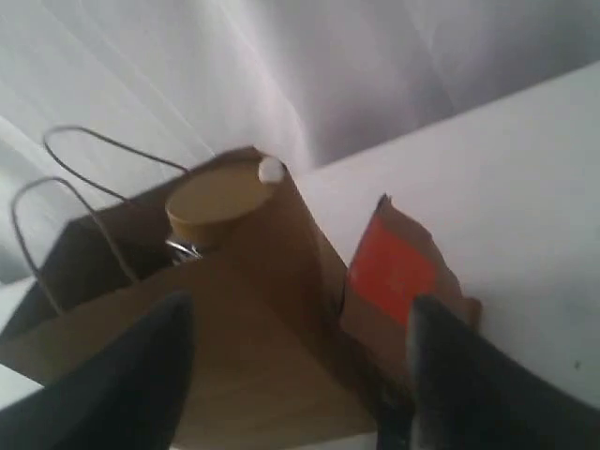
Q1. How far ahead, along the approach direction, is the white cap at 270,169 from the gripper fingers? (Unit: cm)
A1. Around 23.1 centimetres to go.

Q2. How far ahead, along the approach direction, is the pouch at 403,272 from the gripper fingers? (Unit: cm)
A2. Around 24.6 centimetres to go.

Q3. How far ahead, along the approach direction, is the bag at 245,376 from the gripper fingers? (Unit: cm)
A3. Around 20.1 centimetres to go.

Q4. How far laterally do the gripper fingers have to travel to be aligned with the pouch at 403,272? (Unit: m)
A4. Approximately 0.090 metres right.

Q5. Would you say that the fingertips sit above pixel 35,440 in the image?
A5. Yes.

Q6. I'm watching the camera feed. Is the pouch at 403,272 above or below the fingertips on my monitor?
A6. The pouch at 403,272 appears above the fingertips in the photo.

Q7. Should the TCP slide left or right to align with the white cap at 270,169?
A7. I'd say left.

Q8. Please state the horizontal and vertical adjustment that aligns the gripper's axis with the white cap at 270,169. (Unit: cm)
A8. It's 2.0 centimetres left and 2.2 centimetres down.

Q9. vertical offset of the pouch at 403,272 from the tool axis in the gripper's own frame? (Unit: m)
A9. It's 0.117 metres down.

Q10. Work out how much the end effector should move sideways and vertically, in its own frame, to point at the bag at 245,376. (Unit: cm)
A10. The gripper should go 4.3 centimetres left and 18.6 centimetres down.

